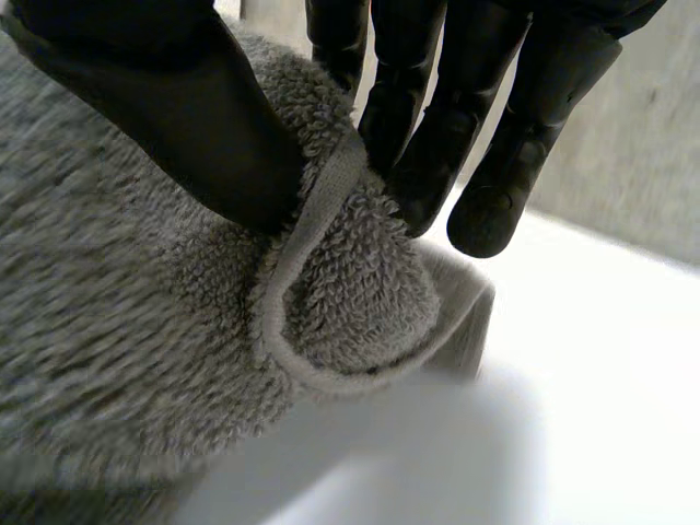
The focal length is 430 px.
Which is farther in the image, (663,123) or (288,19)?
(288,19)

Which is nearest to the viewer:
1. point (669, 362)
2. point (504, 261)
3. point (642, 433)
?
point (642, 433)

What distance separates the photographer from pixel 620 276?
41.4 centimetres

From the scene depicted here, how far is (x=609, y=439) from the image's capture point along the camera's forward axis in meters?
0.193

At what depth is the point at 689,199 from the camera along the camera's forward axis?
43.0cm

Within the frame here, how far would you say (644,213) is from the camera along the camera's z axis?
45.7cm

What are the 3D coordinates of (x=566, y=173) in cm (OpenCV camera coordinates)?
(25.6, -10.0, 49.8)

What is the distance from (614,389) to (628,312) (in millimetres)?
130

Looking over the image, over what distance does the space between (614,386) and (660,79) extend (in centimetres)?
35.9

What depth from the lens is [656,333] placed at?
0.307 m

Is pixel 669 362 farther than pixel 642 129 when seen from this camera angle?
No

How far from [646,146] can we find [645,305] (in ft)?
0.636

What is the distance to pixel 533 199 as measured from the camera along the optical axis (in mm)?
527

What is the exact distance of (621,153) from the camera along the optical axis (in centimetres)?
45.9

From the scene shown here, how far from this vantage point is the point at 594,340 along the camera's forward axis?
0.913 ft

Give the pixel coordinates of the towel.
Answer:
(340, 286)

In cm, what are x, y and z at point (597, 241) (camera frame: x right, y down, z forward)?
(28.6, -2.0, 48.7)
